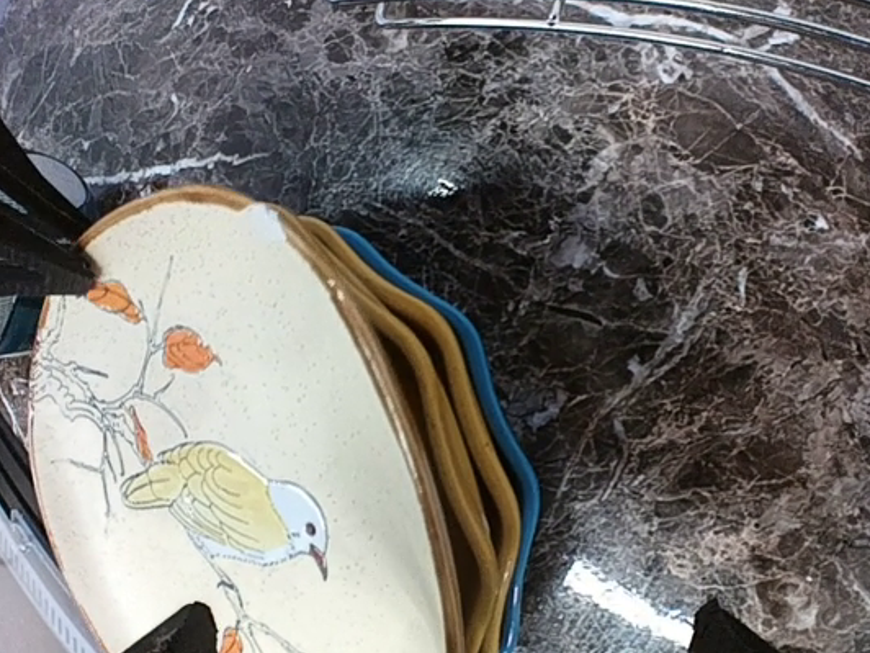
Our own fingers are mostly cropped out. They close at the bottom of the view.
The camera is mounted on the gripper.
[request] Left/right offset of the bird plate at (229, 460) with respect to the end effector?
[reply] Left 6.5 centimeters
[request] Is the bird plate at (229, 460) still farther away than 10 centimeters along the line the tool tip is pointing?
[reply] No
